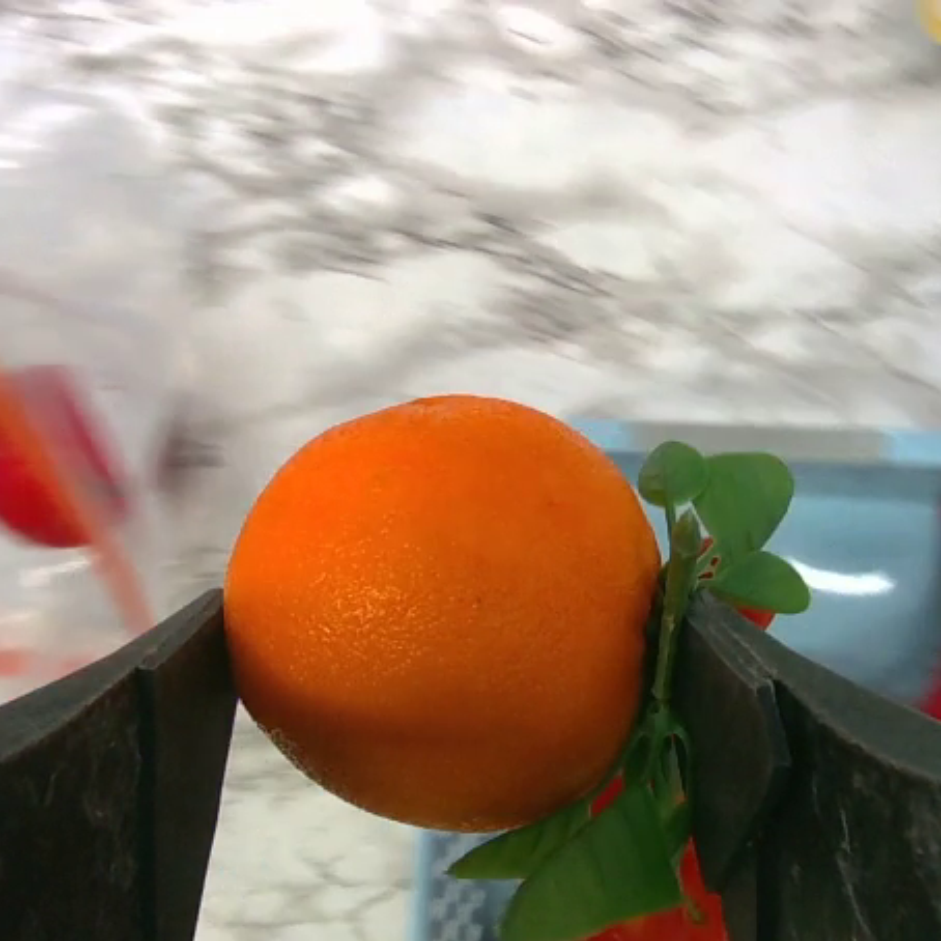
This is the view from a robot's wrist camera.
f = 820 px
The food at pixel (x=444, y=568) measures 6.6 centimetres across.
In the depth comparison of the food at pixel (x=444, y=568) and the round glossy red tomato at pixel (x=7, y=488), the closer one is the food.
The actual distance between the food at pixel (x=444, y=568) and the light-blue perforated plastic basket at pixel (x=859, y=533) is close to 26.7 centimetres.
